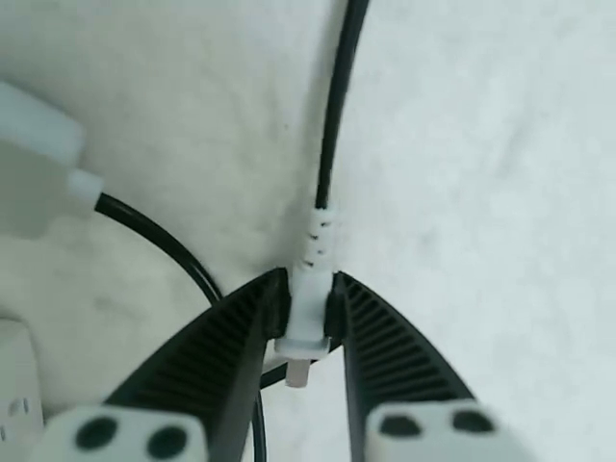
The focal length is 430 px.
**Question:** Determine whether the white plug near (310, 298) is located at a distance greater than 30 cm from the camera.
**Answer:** No

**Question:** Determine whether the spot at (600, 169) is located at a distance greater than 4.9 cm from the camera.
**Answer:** Yes

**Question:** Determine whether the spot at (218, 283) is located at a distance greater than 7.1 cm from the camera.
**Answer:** Yes

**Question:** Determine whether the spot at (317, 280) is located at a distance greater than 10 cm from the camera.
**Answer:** Yes

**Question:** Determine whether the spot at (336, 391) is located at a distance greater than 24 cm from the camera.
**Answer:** No

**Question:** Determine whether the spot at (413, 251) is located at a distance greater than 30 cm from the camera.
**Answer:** No

